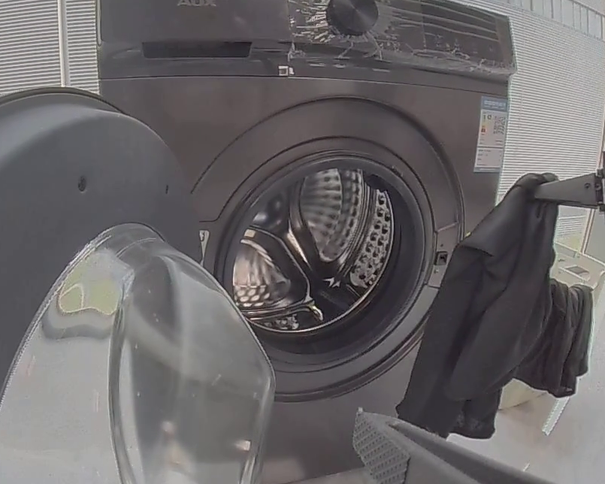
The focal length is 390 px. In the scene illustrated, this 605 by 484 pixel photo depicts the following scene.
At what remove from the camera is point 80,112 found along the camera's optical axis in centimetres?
17.1

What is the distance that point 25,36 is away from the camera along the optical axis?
779 millimetres

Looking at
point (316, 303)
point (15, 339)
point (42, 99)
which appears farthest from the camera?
point (316, 303)

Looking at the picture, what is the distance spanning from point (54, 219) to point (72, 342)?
0.061 metres

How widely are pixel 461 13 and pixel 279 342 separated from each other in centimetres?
56.0

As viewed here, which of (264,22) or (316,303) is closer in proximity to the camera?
(264,22)

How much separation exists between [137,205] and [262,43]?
26.5 centimetres

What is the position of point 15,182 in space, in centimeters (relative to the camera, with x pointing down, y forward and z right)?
(-2.4, 12.4, -11.1)

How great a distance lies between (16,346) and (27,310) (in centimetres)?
1.6

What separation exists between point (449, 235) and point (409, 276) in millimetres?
90

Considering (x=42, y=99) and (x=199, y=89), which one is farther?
(x=199, y=89)

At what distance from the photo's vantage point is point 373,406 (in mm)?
706

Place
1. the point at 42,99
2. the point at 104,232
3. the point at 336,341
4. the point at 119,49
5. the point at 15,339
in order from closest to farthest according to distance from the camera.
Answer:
the point at 15,339 < the point at 42,99 < the point at 104,232 < the point at 119,49 < the point at 336,341

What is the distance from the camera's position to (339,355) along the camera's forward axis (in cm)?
63.4

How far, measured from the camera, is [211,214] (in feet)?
1.551

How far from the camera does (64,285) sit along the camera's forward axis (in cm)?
16.5

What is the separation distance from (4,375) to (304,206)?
756 mm

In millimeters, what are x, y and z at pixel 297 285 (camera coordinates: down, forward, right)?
(99, 917, -9)

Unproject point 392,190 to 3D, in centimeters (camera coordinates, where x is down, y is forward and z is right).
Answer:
(-7.2, 57.8, 13.0)

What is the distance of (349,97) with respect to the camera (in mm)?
487

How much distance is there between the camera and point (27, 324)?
0.452ft

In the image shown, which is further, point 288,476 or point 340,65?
point 288,476

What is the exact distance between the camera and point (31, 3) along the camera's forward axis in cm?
75.8
